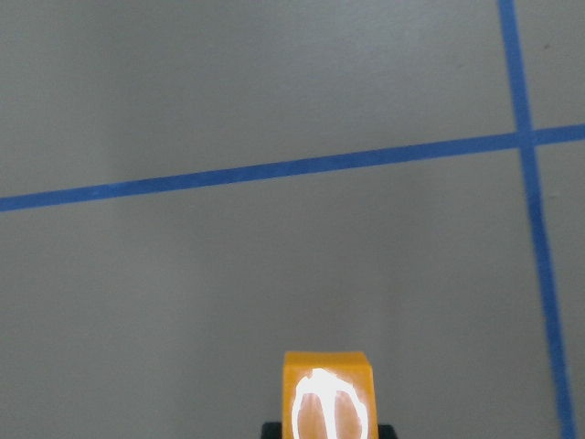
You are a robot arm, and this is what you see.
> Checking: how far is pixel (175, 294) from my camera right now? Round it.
28 cm
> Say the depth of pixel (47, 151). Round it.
29 cm
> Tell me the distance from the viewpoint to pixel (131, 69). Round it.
29 cm
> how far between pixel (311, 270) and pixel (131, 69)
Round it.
18 cm
